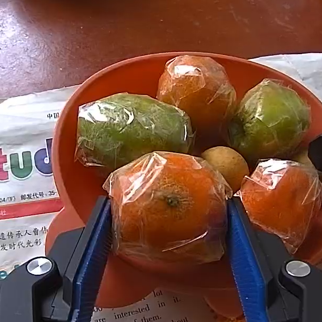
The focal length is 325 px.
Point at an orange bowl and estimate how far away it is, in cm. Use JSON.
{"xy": [104, 81], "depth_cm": 16.7}
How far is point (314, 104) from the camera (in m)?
0.18
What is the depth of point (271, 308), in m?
0.07
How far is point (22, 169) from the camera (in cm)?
15.3
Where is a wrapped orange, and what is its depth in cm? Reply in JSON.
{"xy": [167, 207], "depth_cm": 10.1}
